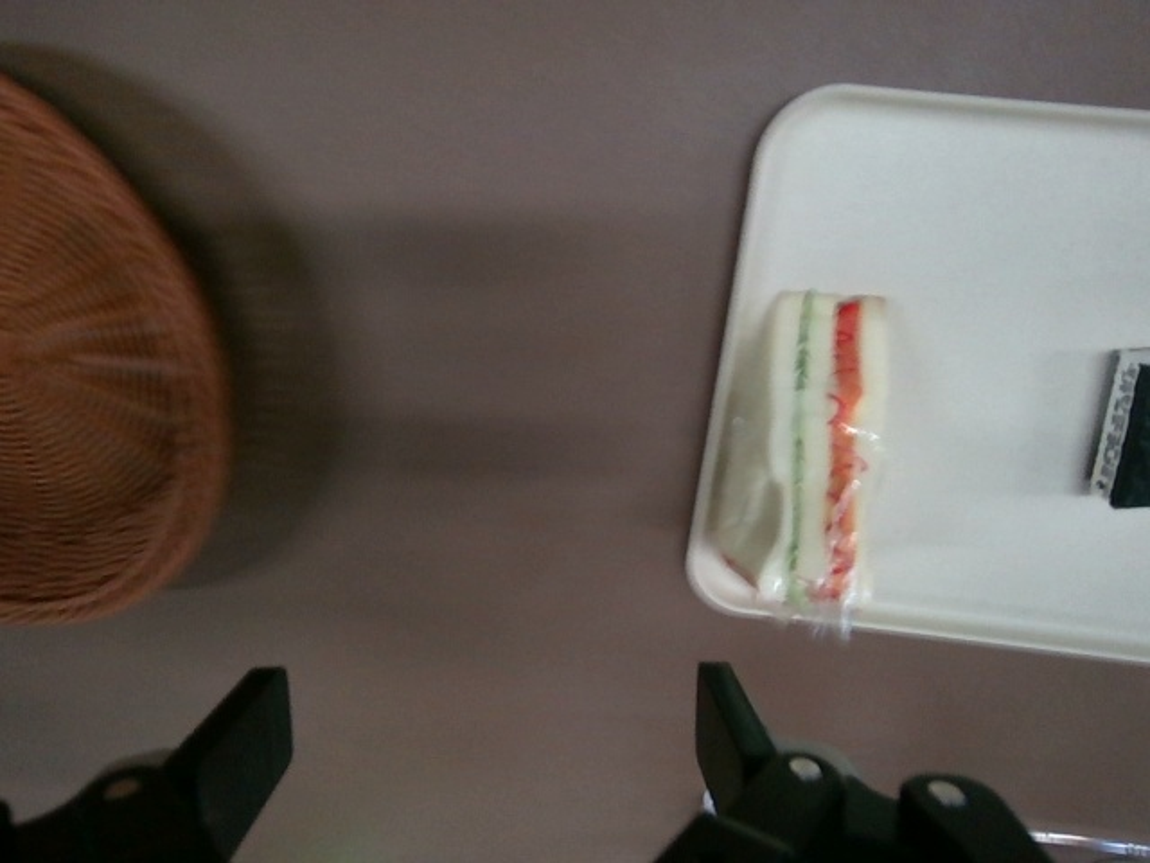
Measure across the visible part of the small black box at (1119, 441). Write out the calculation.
Actual size ~ 7.4 cm
Edge pixels: (1119, 351), (1119, 507)
Size in pixels = 507 - 351 = 156 px
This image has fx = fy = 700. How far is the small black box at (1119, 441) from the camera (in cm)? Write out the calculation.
Distance = focal length * actual size / size in pixels = 700 * 7.4 / 156 = 33.2 cm
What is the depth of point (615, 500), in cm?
38.1
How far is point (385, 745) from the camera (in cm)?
46.6
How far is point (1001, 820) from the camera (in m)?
0.10
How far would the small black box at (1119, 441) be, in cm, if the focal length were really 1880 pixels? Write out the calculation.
Distance = focal length * actual size / size in pixels = 1880 * 7.4 / 156 = 89.2 cm
